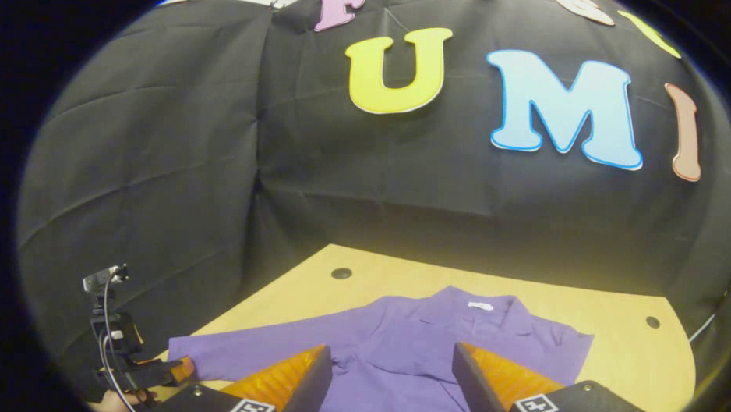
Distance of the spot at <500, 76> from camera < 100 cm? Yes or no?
Yes
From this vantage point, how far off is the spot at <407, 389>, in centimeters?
25.3 cm
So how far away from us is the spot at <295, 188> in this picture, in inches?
32.4 in
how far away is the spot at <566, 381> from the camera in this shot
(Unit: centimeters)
18.0 cm
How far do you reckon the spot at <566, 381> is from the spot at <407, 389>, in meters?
0.243 m
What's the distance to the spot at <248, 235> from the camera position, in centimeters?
91.5 cm
